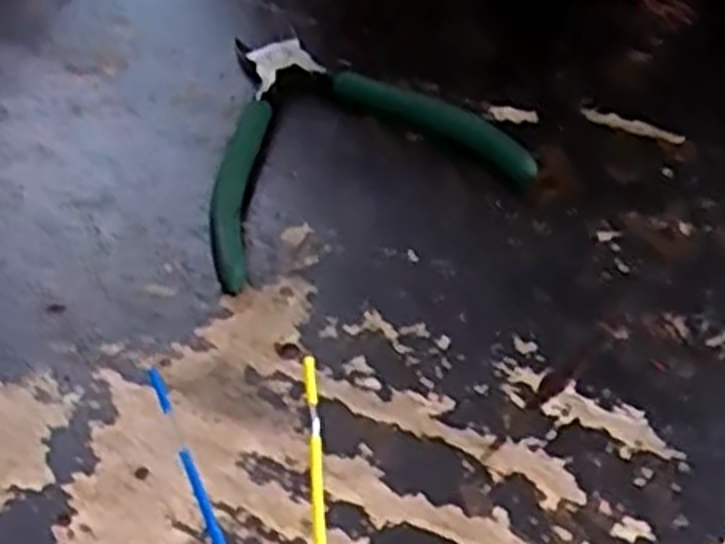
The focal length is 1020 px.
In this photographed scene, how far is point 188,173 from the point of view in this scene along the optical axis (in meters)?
0.432

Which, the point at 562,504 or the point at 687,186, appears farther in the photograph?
the point at 687,186

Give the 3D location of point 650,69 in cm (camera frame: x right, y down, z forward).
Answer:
(12.8, -9.0, 45.5)

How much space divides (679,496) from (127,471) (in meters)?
0.178

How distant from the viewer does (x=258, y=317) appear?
0.375 metres

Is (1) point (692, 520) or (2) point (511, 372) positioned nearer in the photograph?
(1) point (692, 520)

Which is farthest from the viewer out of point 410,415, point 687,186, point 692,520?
point 687,186

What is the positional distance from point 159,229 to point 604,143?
18.6 centimetres

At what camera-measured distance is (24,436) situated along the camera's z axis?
345 millimetres

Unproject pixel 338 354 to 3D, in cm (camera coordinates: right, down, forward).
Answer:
(-0.8, 2.9, 36.1)

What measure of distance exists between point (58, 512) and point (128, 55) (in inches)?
9.08

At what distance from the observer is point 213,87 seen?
45.6 centimetres

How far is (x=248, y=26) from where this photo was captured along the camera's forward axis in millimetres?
484

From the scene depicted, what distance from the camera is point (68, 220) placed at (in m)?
0.414

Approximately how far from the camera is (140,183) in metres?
0.430

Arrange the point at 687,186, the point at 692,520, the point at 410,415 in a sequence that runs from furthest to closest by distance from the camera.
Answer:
the point at 687,186 > the point at 410,415 > the point at 692,520

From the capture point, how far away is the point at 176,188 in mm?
425

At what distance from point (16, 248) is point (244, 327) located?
4.21 inches

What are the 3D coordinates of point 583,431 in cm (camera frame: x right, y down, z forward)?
(7.3, 5.3, 33.8)

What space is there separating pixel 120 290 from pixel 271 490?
0.105 m

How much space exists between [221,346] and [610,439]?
13.8 centimetres

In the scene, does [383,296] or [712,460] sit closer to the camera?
[712,460]

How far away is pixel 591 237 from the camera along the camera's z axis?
38.9cm
